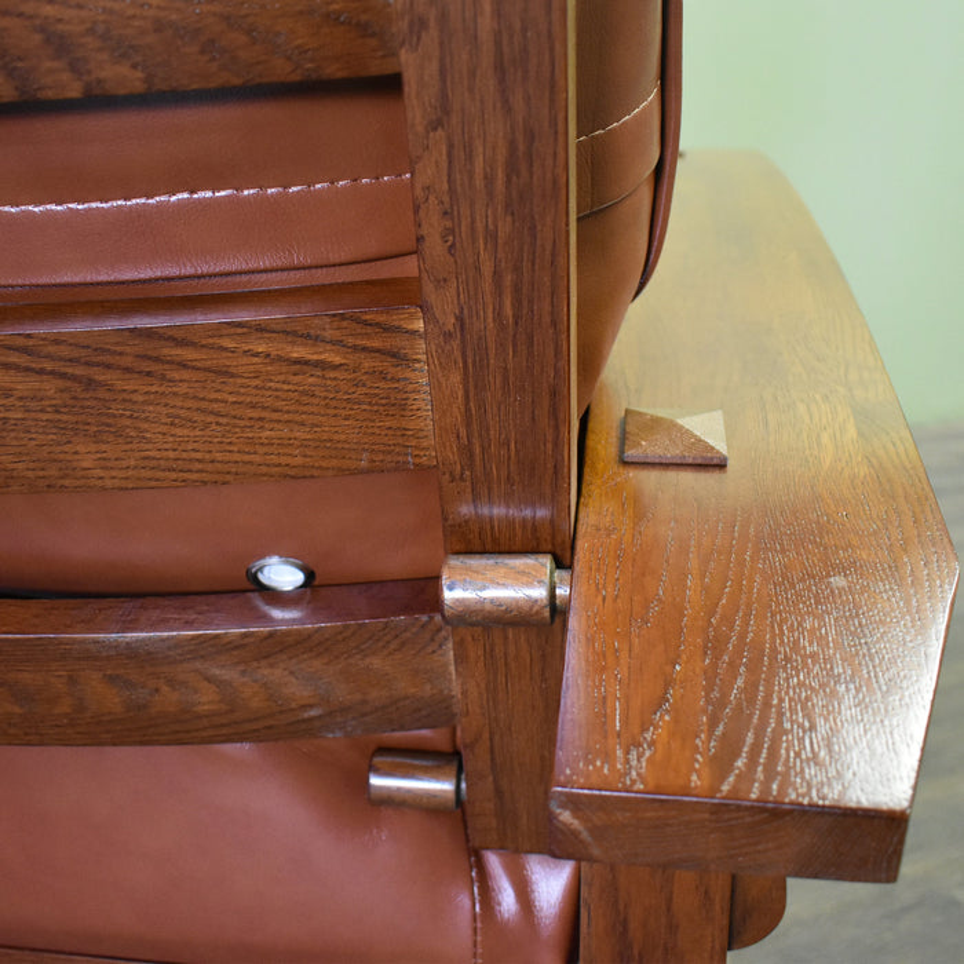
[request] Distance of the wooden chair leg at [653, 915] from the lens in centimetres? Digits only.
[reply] 65.6
